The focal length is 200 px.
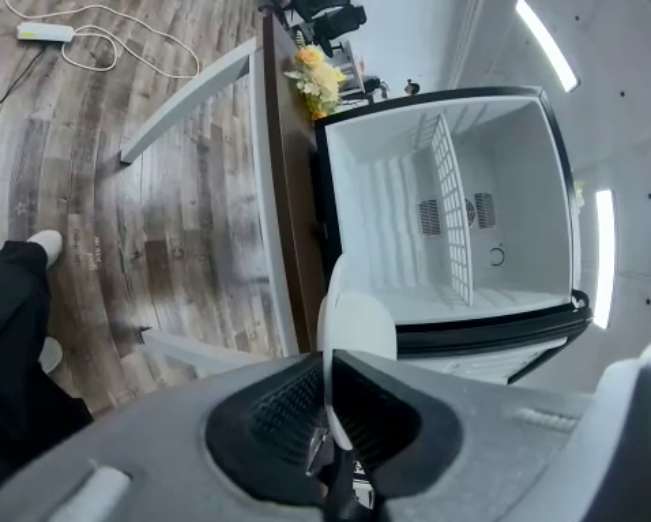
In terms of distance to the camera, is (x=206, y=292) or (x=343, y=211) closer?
(x=343, y=211)

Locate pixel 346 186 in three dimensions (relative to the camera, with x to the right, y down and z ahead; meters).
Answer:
(0.043, -0.154, 0.403)

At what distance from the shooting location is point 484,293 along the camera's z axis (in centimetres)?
36.2

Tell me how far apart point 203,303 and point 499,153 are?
1.274m

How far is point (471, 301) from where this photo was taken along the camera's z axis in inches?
12.58

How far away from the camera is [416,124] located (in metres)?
0.338

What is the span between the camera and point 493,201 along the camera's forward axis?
429mm

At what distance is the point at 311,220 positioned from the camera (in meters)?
0.362

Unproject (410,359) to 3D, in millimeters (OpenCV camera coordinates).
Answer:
(140, 165, 311)

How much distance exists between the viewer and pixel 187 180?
871 mm

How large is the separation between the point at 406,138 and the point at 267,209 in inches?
13.30

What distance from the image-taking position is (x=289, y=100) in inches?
12.33

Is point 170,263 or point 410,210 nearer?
point 410,210

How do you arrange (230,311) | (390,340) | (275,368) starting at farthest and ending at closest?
1. (230,311)
2. (390,340)
3. (275,368)

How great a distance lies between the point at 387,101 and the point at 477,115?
7.27 inches

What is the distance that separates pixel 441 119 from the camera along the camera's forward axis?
11.78 inches

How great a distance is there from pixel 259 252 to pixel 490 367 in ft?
4.417

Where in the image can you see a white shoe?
(44,244)
